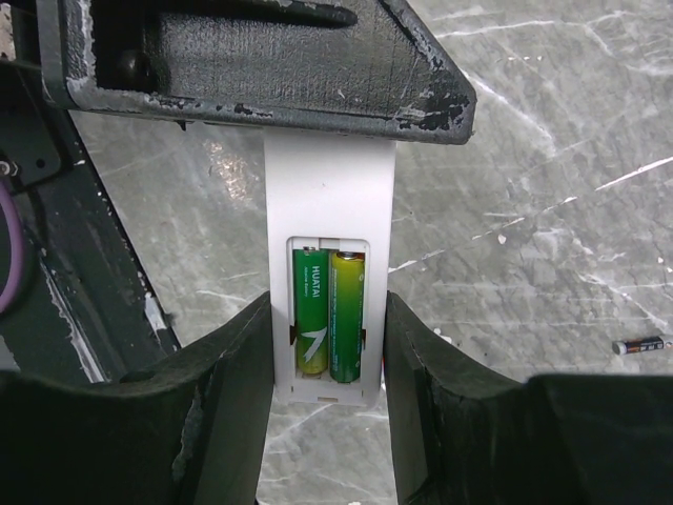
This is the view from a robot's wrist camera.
Prompt: Estimate depth: the spot at column 26, row 305. Use centimeters. Leave out the unit.
Response: 30.6

Prompt: Camera-to-spot at column 571, row 465 range? Use centimeters. Leave out the unit.
Response: 2.9

Prompt: Compare the depth of the spot at column 562, row 89 and the spot at column 277, row 33; which is closer to the camera?
Response: spot at column 277, row 33

Prompt: Range to the spot at column 542, row 112? Use centimeters. Leave out the unit.
Response: 29.0

